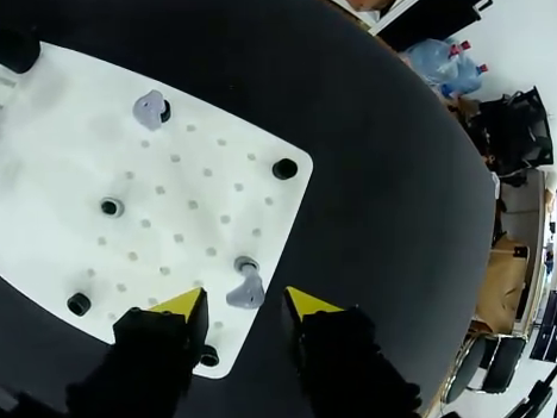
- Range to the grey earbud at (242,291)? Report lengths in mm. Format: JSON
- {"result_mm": 110}
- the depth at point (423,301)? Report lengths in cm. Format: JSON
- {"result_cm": 21.7}
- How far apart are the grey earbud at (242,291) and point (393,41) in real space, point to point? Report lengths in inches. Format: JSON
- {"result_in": 71.9}
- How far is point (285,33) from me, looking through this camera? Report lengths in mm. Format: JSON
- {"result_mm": 167}
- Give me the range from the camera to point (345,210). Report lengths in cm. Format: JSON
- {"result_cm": 17.8}
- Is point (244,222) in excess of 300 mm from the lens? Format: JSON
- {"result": false}
